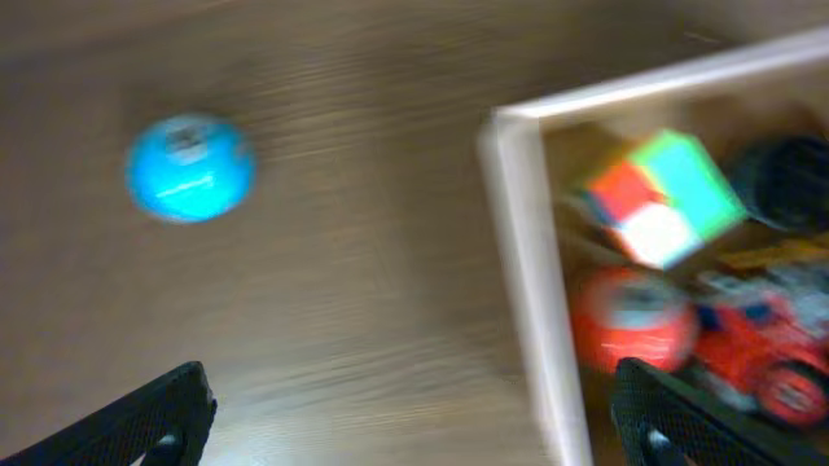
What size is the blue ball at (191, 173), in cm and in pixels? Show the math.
True size ≈ 6.0 cm
Edge pixels: (191, 114), (191, 221)
Size in the image = 221 − 114 = 107 px
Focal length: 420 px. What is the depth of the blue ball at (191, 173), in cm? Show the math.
Distance = focal length × true size / size in the image = 420 × 6.0 / 107 = 23.6 cm
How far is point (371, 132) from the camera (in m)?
0.270
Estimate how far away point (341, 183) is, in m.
0.275
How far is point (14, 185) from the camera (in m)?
0.294
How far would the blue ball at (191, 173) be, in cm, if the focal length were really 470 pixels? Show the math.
Distance = focal length × true size / size in the image = 470 × 6.0 / 107 = 26.4 cm
